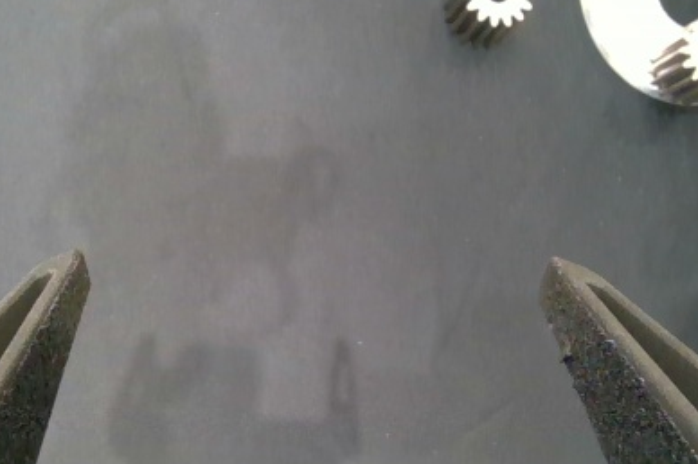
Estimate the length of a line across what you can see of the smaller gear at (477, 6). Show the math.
Real span ≈ 4.7 cm
Edge pixels: (447, 6), (531, 6)
Apparent span = 531 - 447 = 84 px
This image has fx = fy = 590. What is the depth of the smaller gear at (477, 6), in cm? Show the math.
Distance from the camera = focal length × real span / apparent span = 590 × 4.7 / 84 = 33.0 cm
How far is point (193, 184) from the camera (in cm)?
32.8
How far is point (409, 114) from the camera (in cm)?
34.5
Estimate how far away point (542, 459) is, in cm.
33.8
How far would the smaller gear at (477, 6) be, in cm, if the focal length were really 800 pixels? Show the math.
Distance from the camera = focal length × real span / apparent span = 800 × 4.7 / 84 = 44.8 cm
